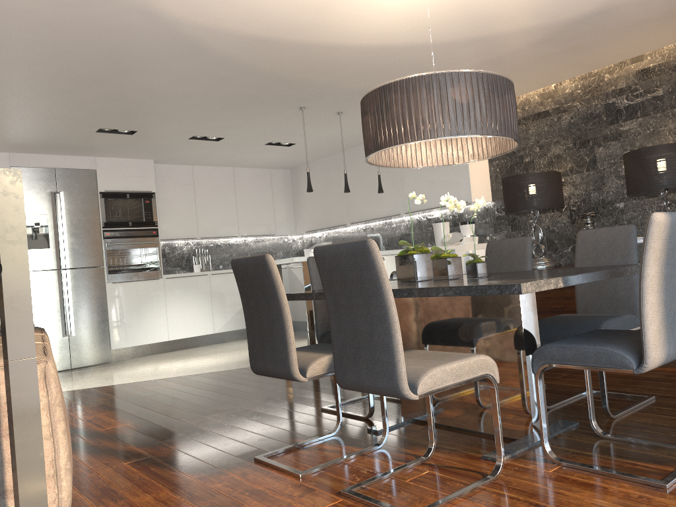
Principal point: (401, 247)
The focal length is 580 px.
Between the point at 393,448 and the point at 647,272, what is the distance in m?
1.43

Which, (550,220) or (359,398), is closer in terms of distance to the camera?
(359,398)

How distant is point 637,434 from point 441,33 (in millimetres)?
2980

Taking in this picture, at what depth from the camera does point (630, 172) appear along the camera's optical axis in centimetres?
485

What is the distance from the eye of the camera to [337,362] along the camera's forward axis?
223cm

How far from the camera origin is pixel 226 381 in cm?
495

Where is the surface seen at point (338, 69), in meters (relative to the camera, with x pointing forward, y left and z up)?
(4.78, 0.52, 1.46)

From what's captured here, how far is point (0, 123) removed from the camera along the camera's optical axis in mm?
5360

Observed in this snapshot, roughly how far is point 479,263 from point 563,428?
879 mm

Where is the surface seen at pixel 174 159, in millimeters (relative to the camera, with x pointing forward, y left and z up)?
(7628, 2984, 1160)

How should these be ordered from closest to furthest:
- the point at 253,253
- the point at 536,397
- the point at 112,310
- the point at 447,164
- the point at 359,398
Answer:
the point at 536,397 < the point at 447,164 < the point at 359,398 < the point at 112,310 < the point at 253,253

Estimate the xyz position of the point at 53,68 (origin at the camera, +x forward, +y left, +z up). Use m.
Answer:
(4.19, 2.51, 1.29)

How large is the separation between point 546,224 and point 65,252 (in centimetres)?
549

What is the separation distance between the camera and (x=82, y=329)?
681 cm

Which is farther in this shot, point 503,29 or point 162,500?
point 503,29

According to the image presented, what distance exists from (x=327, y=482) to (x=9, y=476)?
1128 millimetres

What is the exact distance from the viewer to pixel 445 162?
3.34m

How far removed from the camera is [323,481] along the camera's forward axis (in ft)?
7.88

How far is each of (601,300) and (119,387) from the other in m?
4.23

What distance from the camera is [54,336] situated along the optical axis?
6611mm

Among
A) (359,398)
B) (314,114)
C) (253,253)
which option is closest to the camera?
(359,398)

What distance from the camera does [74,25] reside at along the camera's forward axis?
3.55 m

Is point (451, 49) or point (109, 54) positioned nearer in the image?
point (109, 54)
